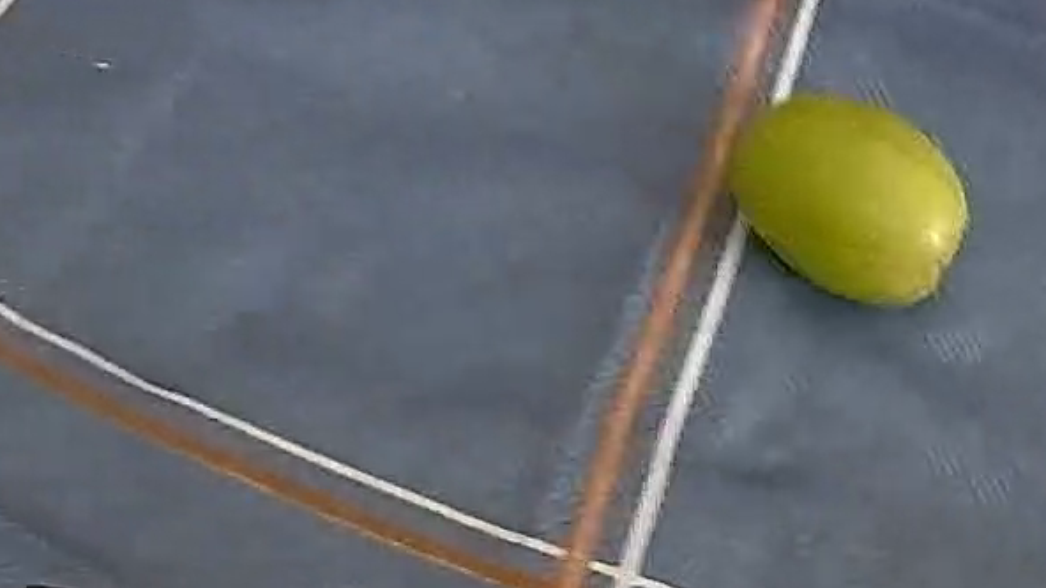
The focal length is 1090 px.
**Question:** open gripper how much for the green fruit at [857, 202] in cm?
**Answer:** about 4.9 cm

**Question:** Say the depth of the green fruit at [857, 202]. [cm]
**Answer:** about 20.5 cm

